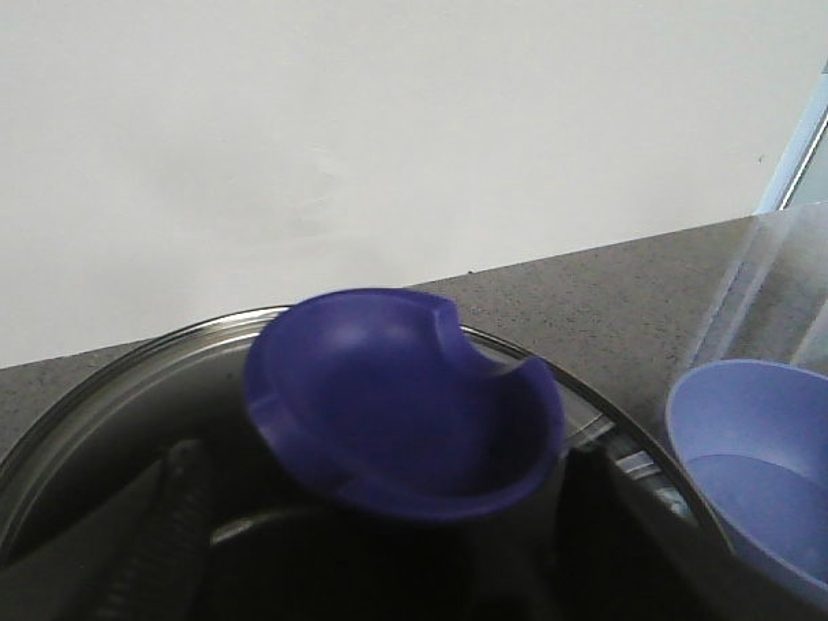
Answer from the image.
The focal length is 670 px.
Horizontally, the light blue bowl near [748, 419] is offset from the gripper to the right.
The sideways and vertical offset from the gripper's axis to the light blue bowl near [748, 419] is 0.201 m right and 0.122 m down.
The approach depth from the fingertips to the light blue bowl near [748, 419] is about 0.230 m.
